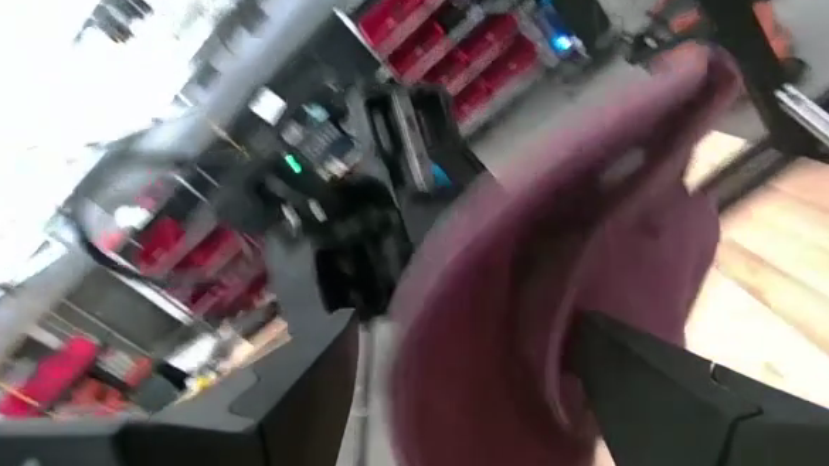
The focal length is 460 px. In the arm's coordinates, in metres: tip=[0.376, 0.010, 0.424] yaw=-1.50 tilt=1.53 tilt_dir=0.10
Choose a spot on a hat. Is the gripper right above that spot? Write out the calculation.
Hat: at (537, 276)
Going straight down, the gripper lands at: (484, 346)
Gap right in the picture ≈ 0.020 m
Gap up in the picture ≈ 0.014 m
Picture right, in the arm's axes = (cos(yaw), sin(yaw)) = (cos(-1.50), sin(-1.50)) = (0.071, -0.997)
Picture up, in the arm's axes = (-sin(yaw), cos(yaw)) = (0.997, 0.071)
Move = gap right × picture right + gap up × picture up = 0.020 × (0.071, -0.997) + 0.014 × (0.997, 0.071) = (0.015, -0.019) m
New position = tip + move = (0.376, 0.010) + (0.015, -0.019) = (0.391, -0.009) m
Distance to move = √(0.015² + (-0.019)²) = 0.024 m
Lined up (within 0.02 m)? 0.024 ≥ 0.02, so no
